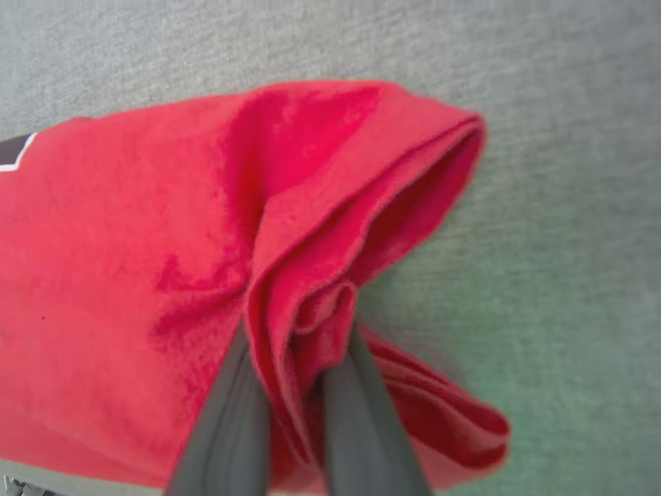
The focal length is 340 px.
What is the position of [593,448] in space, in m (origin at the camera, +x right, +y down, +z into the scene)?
(0.064, 0.049, 0.086)

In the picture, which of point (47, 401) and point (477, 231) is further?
point (47, 401)

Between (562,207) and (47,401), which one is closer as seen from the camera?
(562,207)

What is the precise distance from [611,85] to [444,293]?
60 millimetres

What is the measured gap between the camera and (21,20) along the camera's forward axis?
12.5cm

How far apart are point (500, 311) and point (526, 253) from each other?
0.051 ft

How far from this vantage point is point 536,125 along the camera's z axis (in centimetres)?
8.3

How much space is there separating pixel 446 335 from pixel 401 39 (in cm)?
7.7

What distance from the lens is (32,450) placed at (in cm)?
13.3

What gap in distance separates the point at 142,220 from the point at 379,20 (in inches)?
3.56

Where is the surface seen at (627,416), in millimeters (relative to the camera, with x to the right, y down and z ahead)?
(70, 40, 84)

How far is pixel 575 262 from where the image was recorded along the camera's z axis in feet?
0.27

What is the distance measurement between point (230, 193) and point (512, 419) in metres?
0.09

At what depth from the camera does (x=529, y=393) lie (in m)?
0.09

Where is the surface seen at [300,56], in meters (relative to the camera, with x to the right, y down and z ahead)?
(-0.008, -0.054, 0.094)

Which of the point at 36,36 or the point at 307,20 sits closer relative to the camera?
the point at 307,20

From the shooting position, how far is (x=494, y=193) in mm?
86

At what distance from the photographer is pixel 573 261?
84 mm

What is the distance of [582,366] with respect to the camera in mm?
85

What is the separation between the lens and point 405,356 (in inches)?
3.53

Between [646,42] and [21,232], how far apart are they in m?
0.20
